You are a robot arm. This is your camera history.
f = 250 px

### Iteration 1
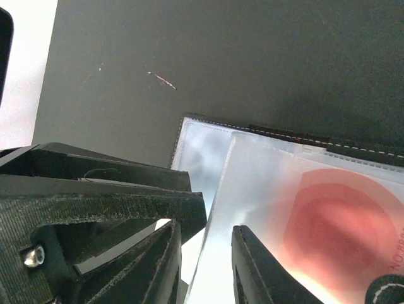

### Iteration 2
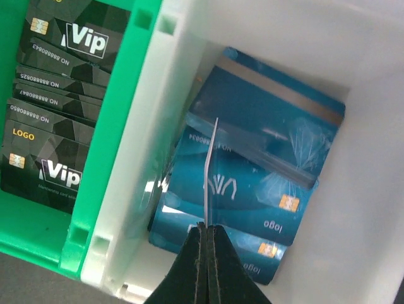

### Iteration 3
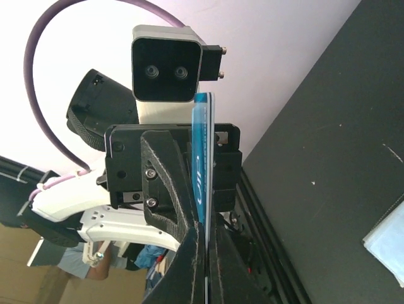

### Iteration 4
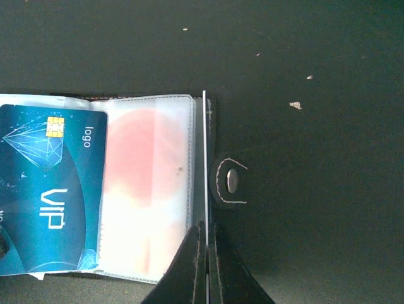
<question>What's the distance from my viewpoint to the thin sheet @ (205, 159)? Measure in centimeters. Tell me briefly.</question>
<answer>The depth is 12.6 cm.</answer>
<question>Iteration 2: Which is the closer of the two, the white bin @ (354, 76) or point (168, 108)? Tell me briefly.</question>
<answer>It's point (168, 108).</answer>
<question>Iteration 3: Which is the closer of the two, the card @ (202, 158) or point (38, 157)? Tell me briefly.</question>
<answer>The card @ (202, 158).</answer>
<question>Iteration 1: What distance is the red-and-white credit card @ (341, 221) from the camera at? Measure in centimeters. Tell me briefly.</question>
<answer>That's 10.1 cm.</answer>
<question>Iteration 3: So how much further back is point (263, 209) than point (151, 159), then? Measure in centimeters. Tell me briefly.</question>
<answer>Roughly 38.1 cm.</answer>
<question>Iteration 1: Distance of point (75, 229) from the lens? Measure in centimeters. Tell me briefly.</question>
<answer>12.1 cm.</answer>
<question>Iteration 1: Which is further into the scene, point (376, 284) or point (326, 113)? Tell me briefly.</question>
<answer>Point (326, 113) is the more distant one.</answer>
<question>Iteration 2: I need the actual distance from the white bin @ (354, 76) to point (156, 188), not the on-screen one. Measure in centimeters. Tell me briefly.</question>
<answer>Just about 13.2 cm.</answer>
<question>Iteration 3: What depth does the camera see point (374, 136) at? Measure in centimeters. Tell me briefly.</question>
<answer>I'd say 36.7 cm.</answer>
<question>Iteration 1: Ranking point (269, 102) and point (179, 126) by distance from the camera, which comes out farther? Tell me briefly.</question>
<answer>Point (179, 126) is farther.</answer>
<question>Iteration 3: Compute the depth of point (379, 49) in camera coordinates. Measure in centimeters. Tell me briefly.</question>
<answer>Roughly 43.1 cm from the viewpoint.</answer>
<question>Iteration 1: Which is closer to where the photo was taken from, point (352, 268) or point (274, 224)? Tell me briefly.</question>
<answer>It's point (352, 268).</answer>
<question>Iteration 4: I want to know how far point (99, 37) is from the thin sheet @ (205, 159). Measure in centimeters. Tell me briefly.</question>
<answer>About 10.5 cm.</answer>
